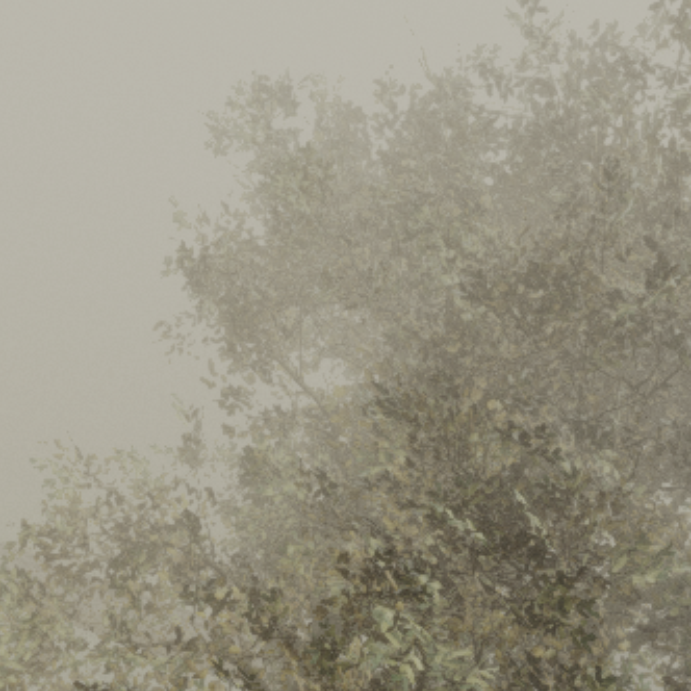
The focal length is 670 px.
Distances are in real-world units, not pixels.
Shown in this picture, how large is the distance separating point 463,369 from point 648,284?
350 cm

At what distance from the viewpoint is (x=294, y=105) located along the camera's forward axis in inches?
426

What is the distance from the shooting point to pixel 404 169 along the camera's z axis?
1094cm

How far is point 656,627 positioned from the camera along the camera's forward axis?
31.4 feet

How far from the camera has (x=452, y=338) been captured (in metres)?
8.92

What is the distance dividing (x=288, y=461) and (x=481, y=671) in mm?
5011

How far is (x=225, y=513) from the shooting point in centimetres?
1626

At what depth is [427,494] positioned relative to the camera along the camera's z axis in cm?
717

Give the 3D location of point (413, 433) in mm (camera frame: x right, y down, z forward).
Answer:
(833, 1011, 7843)

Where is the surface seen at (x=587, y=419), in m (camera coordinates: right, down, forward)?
(3.02, 0.88, 8.10)

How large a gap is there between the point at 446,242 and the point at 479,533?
3569mm

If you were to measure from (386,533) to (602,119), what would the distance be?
20.3 ft

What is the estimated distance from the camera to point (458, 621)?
24.3 ft

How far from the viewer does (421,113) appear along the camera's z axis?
36.0 ft

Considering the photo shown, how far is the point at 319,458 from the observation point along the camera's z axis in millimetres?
12212

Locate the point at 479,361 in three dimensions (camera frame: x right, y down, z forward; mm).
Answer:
(1788, 174, 8603)
